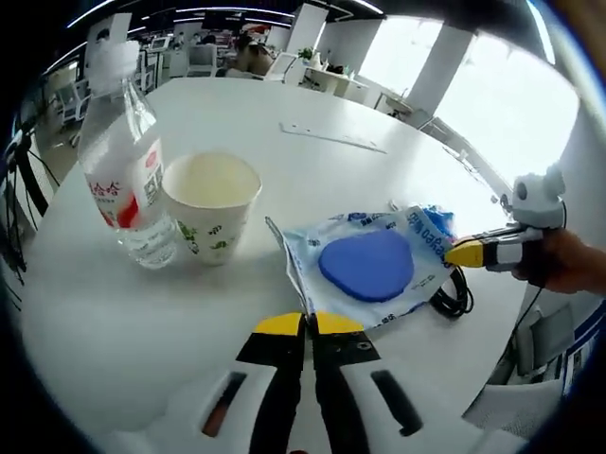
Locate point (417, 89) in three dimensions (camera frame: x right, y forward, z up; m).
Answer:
(1.672, 2.228, 2.109)

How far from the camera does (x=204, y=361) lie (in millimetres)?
110

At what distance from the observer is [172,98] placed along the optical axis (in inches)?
15.38

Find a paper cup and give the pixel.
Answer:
[210, 202]

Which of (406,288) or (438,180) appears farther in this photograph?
(438,180)

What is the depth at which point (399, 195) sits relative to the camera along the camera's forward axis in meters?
0.357

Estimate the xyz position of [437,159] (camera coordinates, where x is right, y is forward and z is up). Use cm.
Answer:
(58.8, 74.1, 30.2)

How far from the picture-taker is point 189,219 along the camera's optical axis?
11.6 centimetres

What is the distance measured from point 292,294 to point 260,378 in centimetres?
12.0

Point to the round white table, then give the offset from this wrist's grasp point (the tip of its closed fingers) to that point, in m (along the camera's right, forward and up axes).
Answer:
[284, 104], offset (-0.071, 0.397, 0.415)

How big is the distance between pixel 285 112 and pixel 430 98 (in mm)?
2885

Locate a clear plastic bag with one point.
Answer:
(369, 268)

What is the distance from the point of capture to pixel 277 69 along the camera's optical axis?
1777 millimetres

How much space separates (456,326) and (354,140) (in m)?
0.462

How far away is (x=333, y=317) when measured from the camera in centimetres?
10.1

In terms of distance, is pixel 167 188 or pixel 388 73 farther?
pixel 388 73

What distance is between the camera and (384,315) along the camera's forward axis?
0.526ft

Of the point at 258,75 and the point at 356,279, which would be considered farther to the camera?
the point at 258,75

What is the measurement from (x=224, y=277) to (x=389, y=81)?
4200mm

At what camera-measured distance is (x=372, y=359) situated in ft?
0.206

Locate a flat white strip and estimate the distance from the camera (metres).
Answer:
(331, 137), 0.434 metres

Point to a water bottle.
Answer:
[118, 180]
